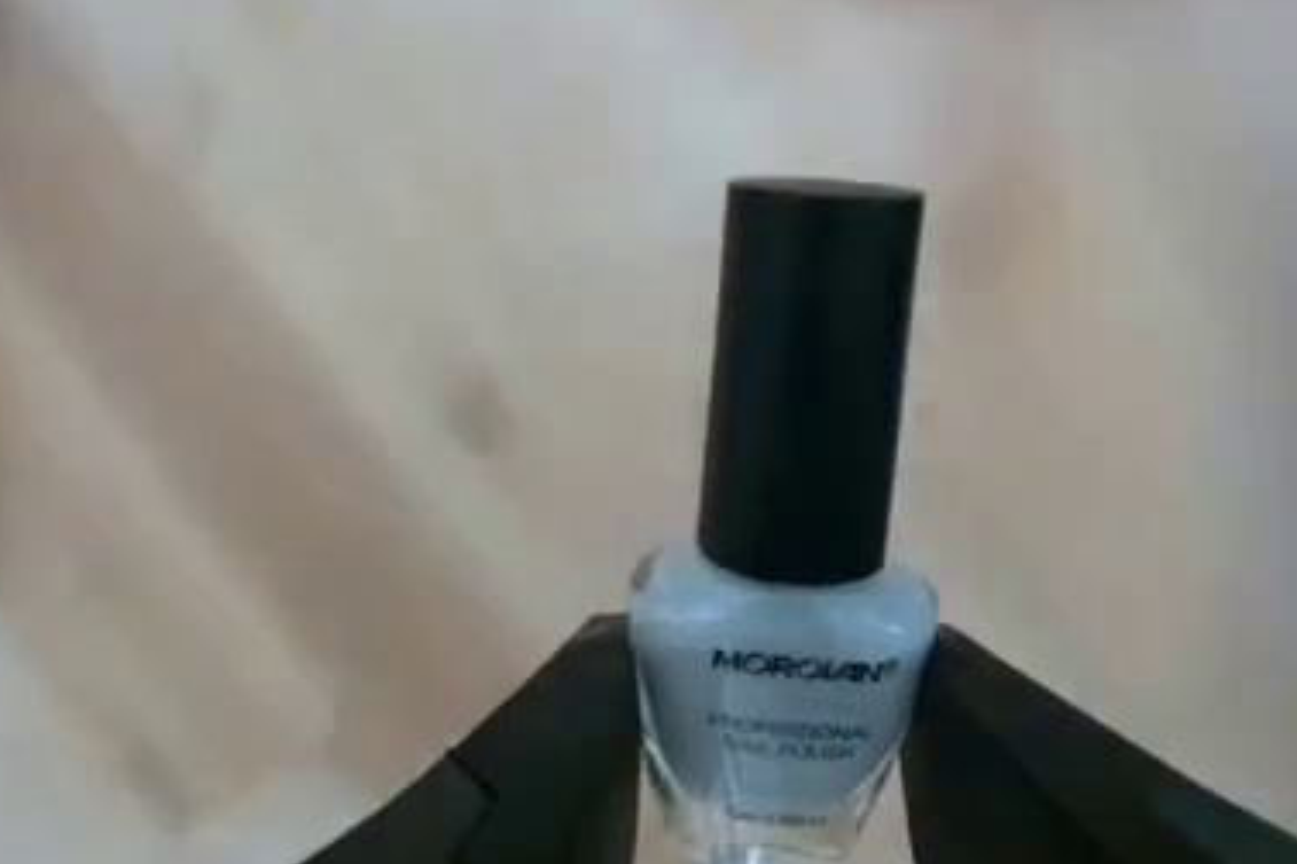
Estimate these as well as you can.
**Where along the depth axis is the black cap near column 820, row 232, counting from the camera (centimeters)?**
approx. 8.5 cm

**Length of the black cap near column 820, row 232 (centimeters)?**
approx. 3.3 cm

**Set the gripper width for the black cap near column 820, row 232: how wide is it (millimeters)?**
approx. 15 mm

